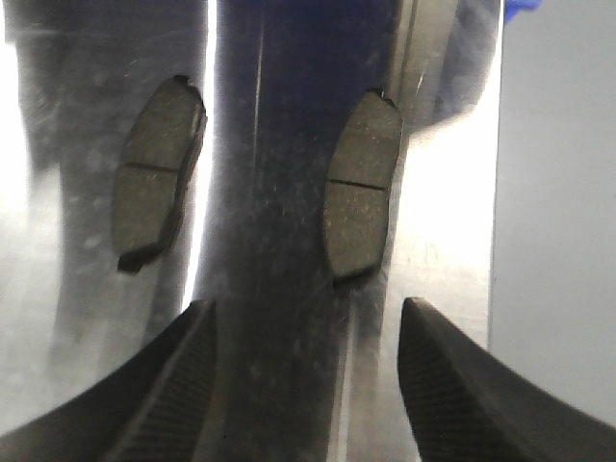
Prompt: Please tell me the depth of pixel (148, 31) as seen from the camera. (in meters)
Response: 0.290 meters

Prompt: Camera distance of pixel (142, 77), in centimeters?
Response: 28.3 centimeters

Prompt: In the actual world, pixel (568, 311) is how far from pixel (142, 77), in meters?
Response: 0.917 meters

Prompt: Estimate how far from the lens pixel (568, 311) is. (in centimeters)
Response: 92.9 centimeters

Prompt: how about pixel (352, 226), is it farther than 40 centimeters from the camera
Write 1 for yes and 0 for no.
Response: 0

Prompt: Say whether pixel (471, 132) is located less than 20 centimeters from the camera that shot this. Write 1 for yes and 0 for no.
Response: 0

